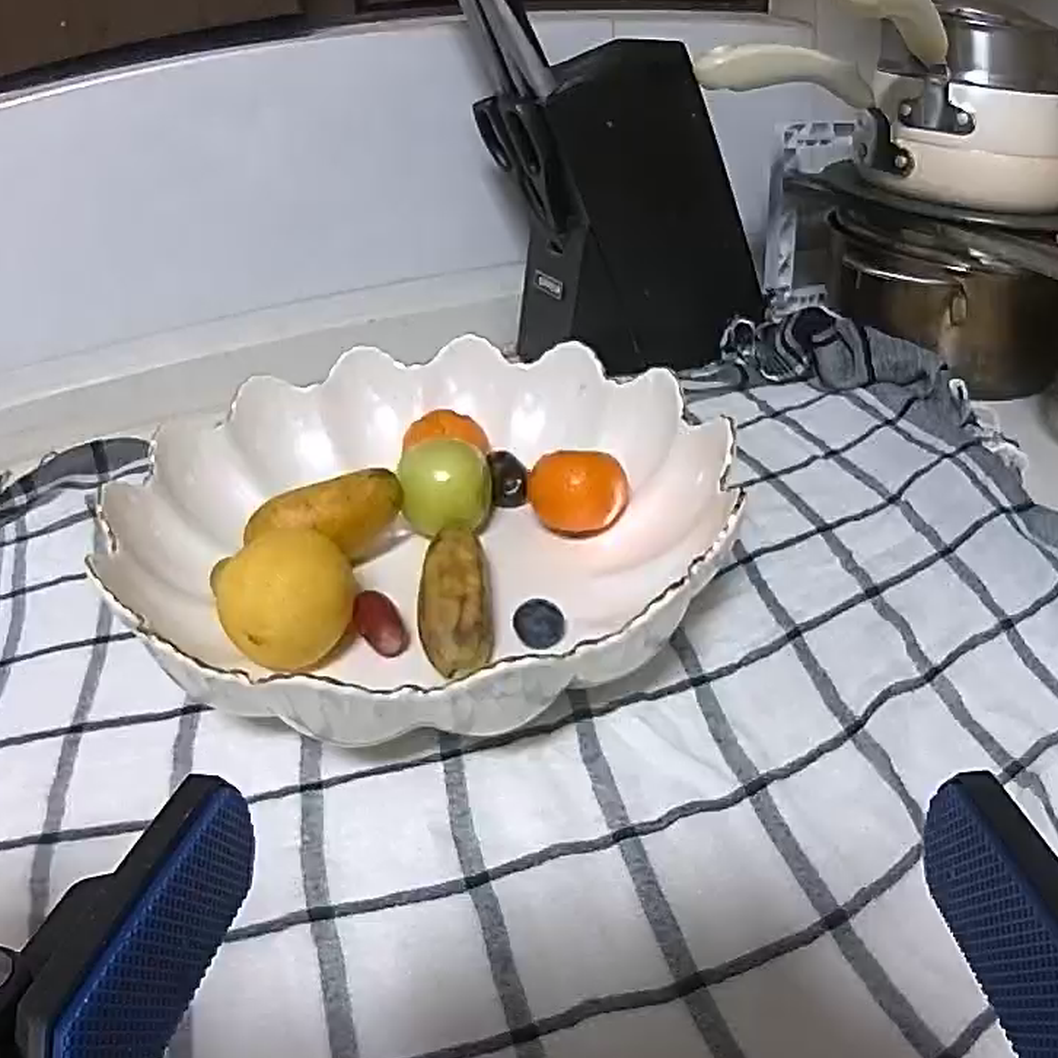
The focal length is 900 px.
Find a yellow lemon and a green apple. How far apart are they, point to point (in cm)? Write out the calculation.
Yellow lemon: pixel (283, 596), depth: about 33.2 cm
Green apple: pixel (446, 481), depth: about 41.7 cm
Difference in the image plane: about 7.0 cm
Depth difference = 41.7 - 33.2 = 8.5 cm
Distance = sqrt(difference in the image plane^2 + depth difference^2) = sqrt(7.0^2 + 8.5^2) = 11.0 cm
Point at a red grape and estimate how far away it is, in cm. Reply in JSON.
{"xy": [382, 620], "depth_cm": 36.5}
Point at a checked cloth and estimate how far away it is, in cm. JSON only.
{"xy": [646, 911], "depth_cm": 27.1}
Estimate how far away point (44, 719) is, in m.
0.34
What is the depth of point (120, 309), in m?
0.55
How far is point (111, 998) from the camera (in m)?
0.07
